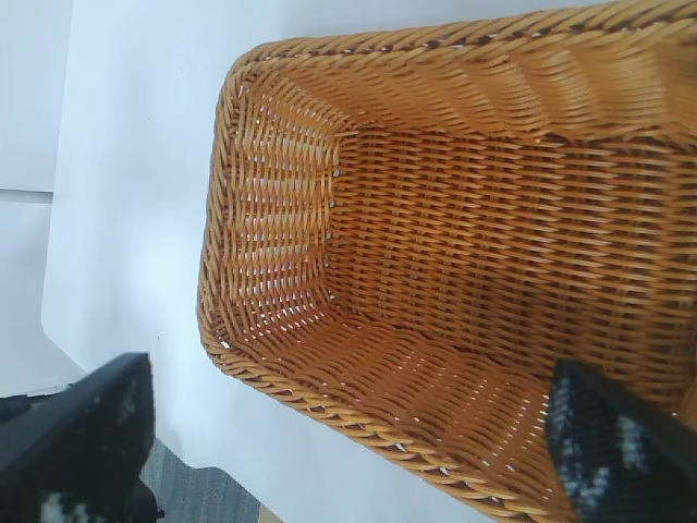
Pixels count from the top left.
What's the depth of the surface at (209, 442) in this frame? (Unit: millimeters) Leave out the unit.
459
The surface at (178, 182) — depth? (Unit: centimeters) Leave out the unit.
49.7
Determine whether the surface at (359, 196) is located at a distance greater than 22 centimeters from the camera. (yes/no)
Yes
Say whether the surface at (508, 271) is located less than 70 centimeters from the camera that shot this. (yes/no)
Yes
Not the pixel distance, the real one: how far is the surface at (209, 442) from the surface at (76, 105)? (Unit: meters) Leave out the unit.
0.406
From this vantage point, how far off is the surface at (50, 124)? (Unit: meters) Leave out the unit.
0.684
